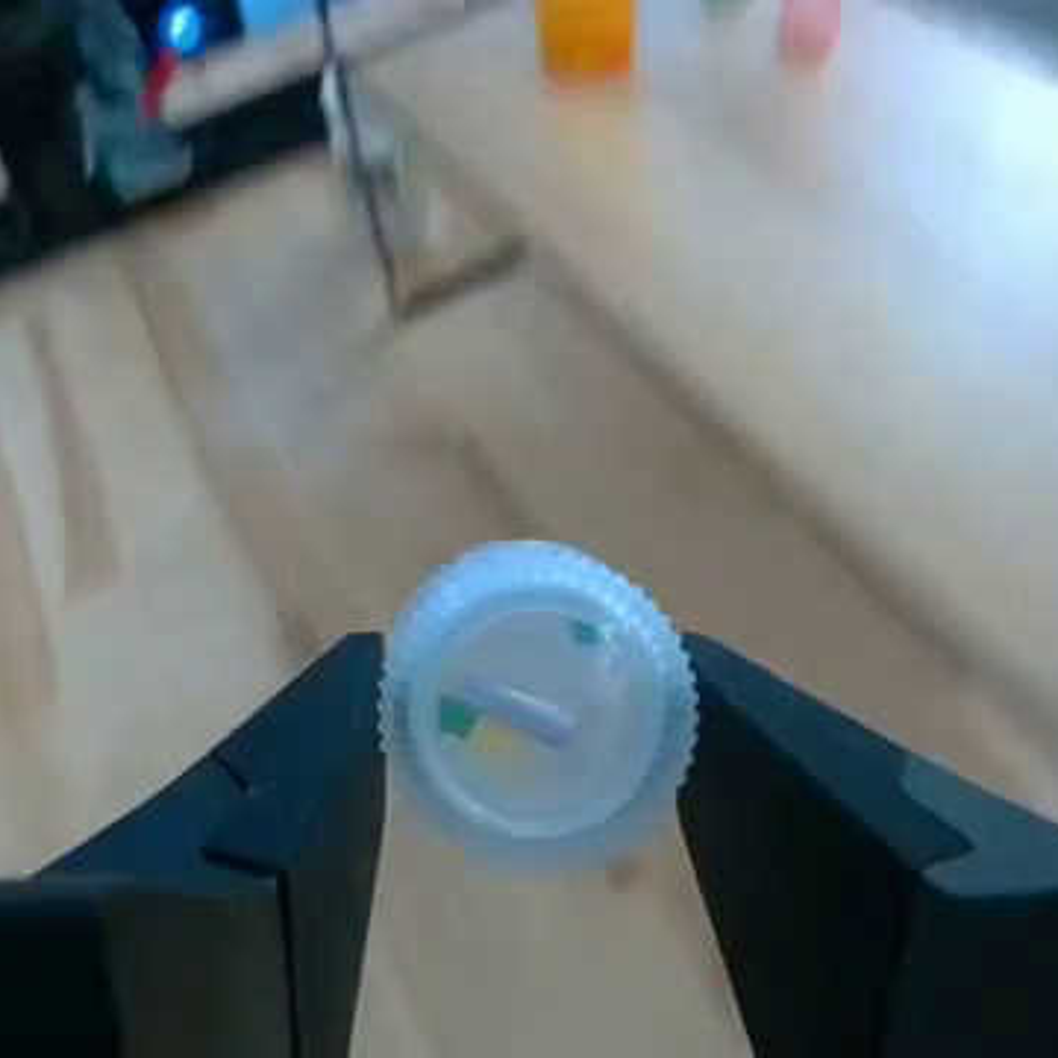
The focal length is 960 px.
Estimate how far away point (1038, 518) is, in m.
0.231
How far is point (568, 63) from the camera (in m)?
0.374
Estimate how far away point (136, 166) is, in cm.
62.1
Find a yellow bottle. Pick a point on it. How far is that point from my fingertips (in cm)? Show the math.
Where the fingertips would meet: at (550, 681), depth ≈ 10.9 cm
Yellow bottle: at (577, 42), depth ≈ 36.6 cm
Ahead = object depth - fingertip depth = 36.6 - 10.9 = 25.7 cm
Right of the fingertips ≈ 3.6 cm
Down from the fingertips ≈ -20.1 cm
Straight-line distance = sqrt(ahead^2 + right^2 + down^2) = sqrt(25.7^2 + 3.6^2 + (-20.1)^2) = 32.8 cm
